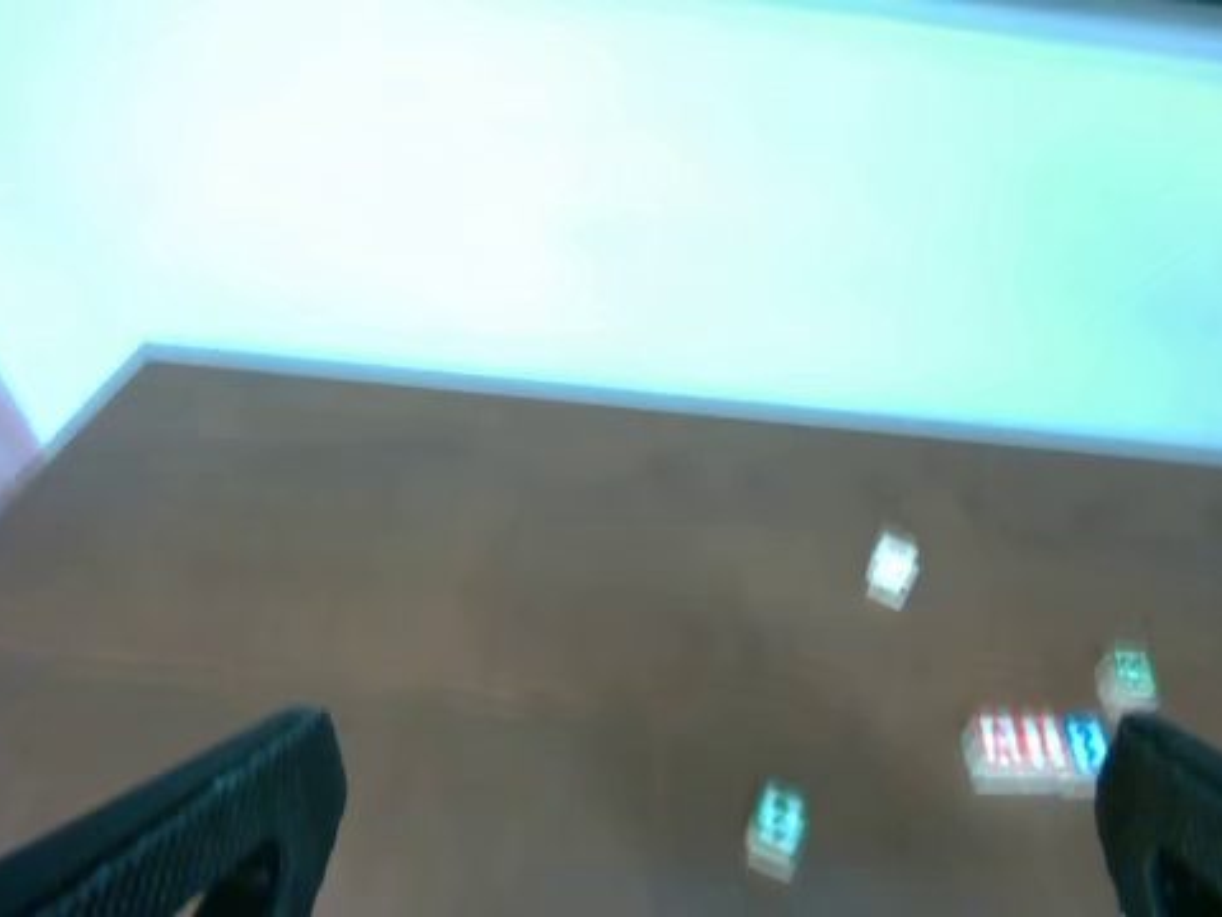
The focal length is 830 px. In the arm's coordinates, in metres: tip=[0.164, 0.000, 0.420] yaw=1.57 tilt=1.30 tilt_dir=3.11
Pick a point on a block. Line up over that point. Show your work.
Block: at (777, 826)
Spot straight below the gripper: below the image
Offset right in the image ≈ 0.083 m
Offset up in the image ≈ 0.176 m
Image right, in the arm's axes = (cos(yaw), sin(yaw)) = (cos(1.57), sin(1.57)) = (0.001, 1.000)
Image up, in the arm's axes = (-sin(yaw), cos(yaw)) = (-1.000, 0.001)
Move = offset right × image right + offset up × image up = 0.083 × (0.001, 1.000) + 0.176 × (-1.000, 0.001) = (-0.176, 0.083) m
Goal = tip + move = (0.164, 0.000) + (-0.176, 0.083) = (-0.012, 0.083) m
Distance to move = √((-0.176)² + 0.083²) = 0.195 m
Lined up before moving (within 0.02 m)? 0.195 ≥ 0.02, so no
